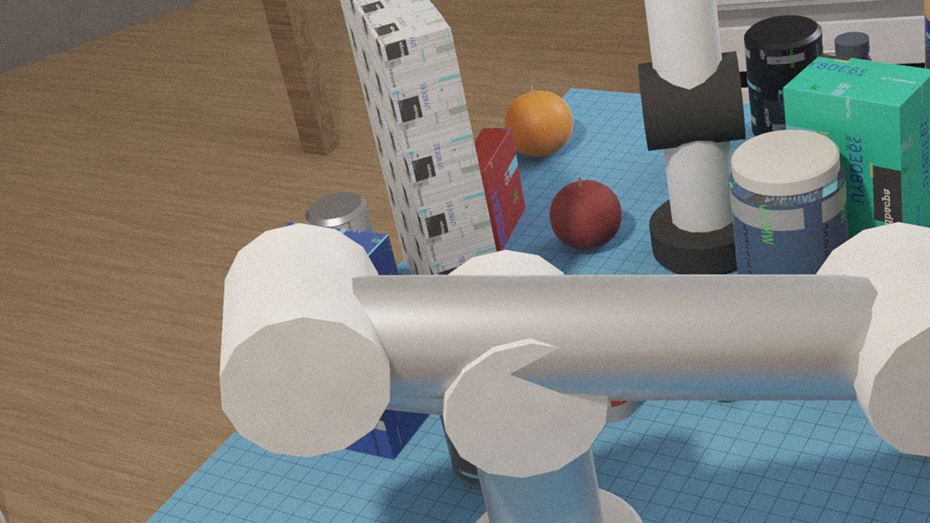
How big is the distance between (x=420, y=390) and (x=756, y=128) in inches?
27.77

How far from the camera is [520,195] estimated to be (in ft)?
4.521

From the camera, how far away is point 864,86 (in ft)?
3.624

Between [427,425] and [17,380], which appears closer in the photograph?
[427,425]

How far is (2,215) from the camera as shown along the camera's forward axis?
3.459 meters

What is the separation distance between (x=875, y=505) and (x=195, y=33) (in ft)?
11.708

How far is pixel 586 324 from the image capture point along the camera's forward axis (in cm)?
80.2

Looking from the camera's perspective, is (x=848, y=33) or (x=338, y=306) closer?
(x=338, y=306)

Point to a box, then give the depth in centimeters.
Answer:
[421,131], 107.8 centimeters

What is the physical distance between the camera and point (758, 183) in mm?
1075

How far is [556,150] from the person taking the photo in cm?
146.0

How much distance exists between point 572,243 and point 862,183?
27.5 cm

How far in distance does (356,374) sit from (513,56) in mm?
2964

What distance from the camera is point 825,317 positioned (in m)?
0.801

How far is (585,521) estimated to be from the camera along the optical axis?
2.957 ft

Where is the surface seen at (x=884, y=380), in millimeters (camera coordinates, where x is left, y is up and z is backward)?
(-231, -65, -782)

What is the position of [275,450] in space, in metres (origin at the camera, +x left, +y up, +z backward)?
(0.109, -0.109, -0.815)

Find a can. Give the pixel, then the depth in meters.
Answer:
(777,65), 1.353 meters

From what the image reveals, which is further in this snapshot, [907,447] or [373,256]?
[373,256]
